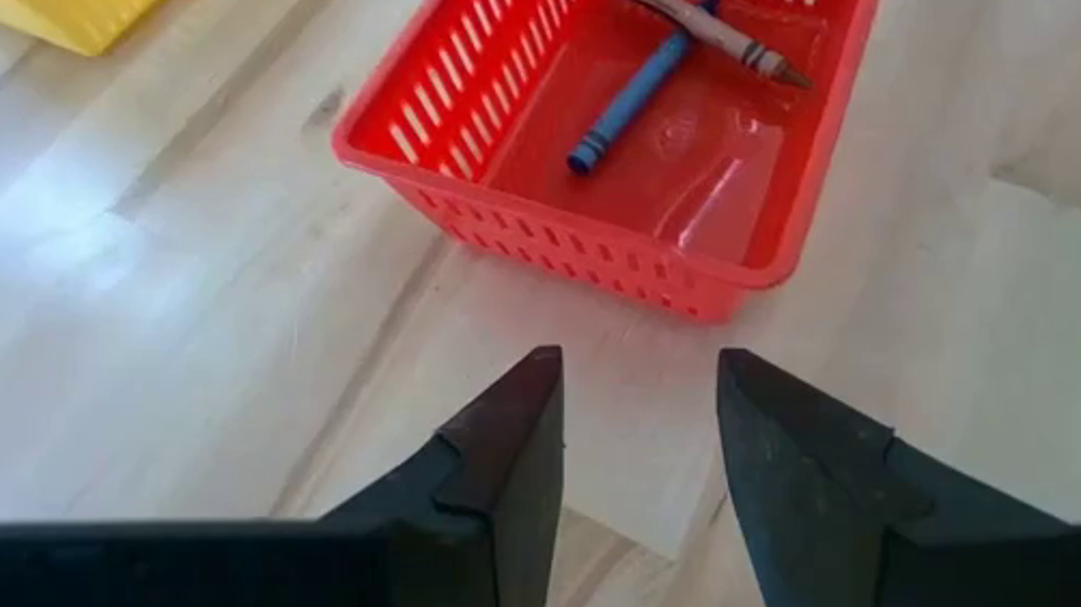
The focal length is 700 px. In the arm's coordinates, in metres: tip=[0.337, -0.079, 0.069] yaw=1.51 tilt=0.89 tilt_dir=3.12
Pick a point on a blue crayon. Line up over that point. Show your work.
Blue crayon: at (632, 95)
Where the gripper would land: (638, 489)
Error right in the image ≈ 0.003 m
Error up in the image ≈ 0.120 m
Image right, in the arm's axes = (cos(yaw), sin(yaw)) = (cos(1.51), sin(1.51)) = (0.061, 0.998)
Image up, in the arm's axes = (-sin(yaw), cos(yaw)) = (-0.998, 0.061)
Move = error right × image right + error up × image up = 0.003 × (0.061, 0.998) + 0.120 × (-0.998, 0.061) = (-0.120, 0.010) m
New position = tip + move = (0.337, -0.079) + (-0.120, 0.010) = (0.217, -0.069) m
Distance to move = √((-0.120)² + 0.010²) = 0.120 m
Lined up to begin with (within 0.02 m)? 0.120 ≥ 0.02, so no
